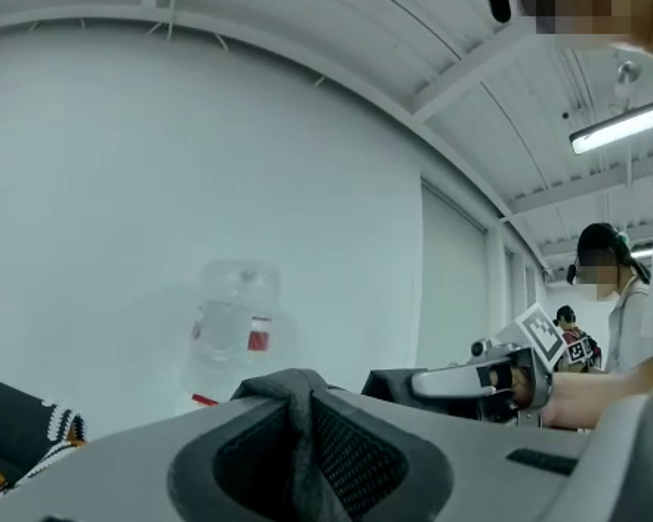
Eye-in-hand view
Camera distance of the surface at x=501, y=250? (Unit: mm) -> The surface at x=501, y=250 sits about 2541 mm away.
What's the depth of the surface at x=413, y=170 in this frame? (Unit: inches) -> It's 68.2 in away.
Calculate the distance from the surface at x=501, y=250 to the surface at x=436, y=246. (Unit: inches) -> I'd say 56.5 in.
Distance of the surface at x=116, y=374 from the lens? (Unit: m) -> 0.565 m.
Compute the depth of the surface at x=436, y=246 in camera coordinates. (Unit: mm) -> The depth is 1896 mm.
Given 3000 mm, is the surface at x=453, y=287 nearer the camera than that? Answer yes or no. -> Yes.
